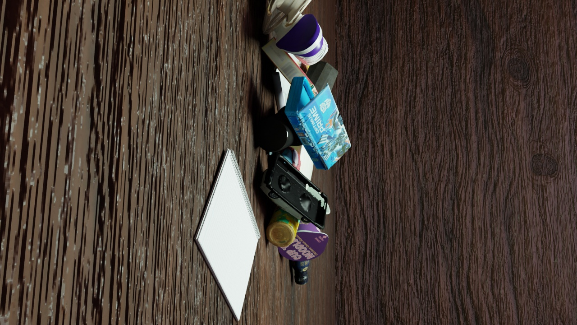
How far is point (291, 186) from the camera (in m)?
0.880
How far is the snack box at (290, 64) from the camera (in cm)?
96.1
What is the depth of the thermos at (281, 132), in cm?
93.5
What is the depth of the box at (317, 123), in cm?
88.9
